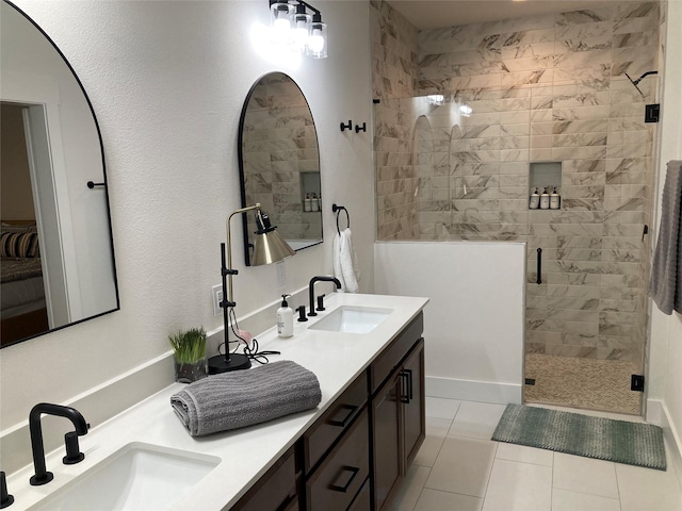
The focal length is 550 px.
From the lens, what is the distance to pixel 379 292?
377cm

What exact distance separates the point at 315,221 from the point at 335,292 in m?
0.43

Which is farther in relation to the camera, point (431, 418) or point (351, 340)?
point (431, 418)

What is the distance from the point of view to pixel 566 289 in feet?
13.2

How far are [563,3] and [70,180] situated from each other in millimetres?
3854

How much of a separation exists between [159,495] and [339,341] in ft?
3.11

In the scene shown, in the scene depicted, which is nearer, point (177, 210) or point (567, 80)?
point (177, 210)

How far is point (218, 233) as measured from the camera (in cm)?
206

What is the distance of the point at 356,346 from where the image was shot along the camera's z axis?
2.05 metres

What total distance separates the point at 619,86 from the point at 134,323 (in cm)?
314

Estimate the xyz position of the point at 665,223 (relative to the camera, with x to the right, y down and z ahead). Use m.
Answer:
(1.52, -0.15, 2.59)

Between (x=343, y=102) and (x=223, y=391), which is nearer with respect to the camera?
(x=223, y=391)

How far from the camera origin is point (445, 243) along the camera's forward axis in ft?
11.6

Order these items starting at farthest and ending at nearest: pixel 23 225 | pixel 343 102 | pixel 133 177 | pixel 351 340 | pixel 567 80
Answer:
pixel 567 80 > pixel 343 102 > pixel 351 340 > pixel 133 177 > pixel 23 225

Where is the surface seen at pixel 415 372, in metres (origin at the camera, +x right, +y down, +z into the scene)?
(0.35, 0.55, 2.61)

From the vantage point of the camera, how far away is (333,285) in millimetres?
3102

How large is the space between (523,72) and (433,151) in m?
1.36

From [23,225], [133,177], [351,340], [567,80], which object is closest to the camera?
[23,225]

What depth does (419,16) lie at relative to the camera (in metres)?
4.20

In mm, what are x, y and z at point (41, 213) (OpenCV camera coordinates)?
(-732, -103, 1350)

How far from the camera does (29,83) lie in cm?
132

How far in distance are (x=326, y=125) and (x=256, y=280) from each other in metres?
1.09

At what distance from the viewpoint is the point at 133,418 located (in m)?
1.55
